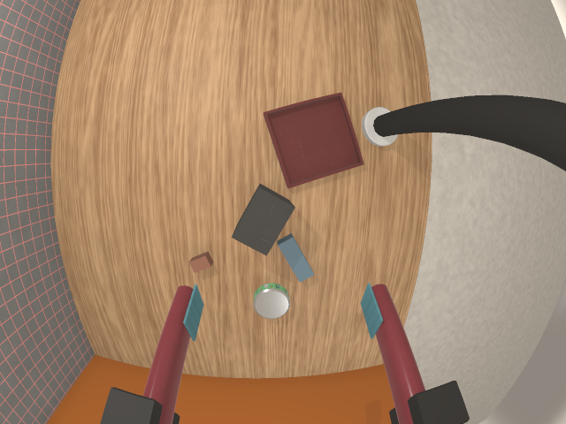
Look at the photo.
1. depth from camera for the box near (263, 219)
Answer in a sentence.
From the viewpoint of this photo, the box near (263, 219) is 16.5 in away.
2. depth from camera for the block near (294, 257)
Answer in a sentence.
From the viewpoint of this photo, the block near (294, 257) is 20.1 in away.
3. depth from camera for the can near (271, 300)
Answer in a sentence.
From the viewpoint of this photo, the can near (271, 300) is 20.5 in away.
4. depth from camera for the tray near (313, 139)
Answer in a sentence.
From the viewpoint of this photo, the tray near (313, 139) is 19.4 in away.
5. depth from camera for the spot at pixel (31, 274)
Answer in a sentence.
From the viewpoint of this photo, the spot at pixel (31, 274) is 14.0 in away.
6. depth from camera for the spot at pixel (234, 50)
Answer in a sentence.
From the viewpoint of this photo, the spot at pixel (234, 50) is 17.5 in away.
